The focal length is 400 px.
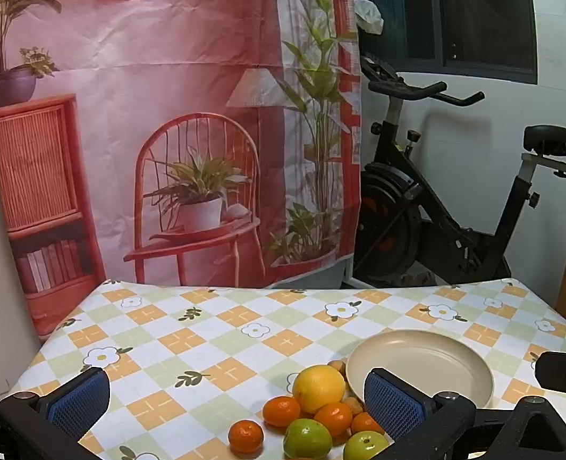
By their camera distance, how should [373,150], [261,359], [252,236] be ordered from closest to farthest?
[261,359] < [252,236] < [373,150]

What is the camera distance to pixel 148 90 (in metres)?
0.909

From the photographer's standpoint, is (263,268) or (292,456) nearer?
(292,456)

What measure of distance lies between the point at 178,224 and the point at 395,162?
0.907 metres

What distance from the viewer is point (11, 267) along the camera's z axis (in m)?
0.986

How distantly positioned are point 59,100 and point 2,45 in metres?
0.197

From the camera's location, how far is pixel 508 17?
130.3 centimetres

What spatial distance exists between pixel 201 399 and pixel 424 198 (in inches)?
49.64

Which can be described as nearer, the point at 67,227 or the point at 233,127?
the point at 67,227

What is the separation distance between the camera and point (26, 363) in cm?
105.9

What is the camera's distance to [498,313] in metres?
0.628

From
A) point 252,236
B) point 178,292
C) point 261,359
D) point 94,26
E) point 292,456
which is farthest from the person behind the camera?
point 252,236

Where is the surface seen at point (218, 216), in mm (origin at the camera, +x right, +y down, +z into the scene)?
(-187, -41, 1148)

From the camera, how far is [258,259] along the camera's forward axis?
1288 mm

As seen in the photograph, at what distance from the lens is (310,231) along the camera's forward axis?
1.433 m

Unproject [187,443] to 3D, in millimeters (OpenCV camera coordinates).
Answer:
(-98, 226, 371)

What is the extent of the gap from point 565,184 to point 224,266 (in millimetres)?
1312

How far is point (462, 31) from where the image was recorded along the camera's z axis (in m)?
1.514

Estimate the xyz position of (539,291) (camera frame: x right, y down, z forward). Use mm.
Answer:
(1073, 213, 1388)

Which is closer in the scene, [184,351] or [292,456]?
[292,456]

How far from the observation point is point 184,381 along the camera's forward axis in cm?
47.1

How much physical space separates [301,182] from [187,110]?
491mm

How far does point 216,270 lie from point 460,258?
0.886m
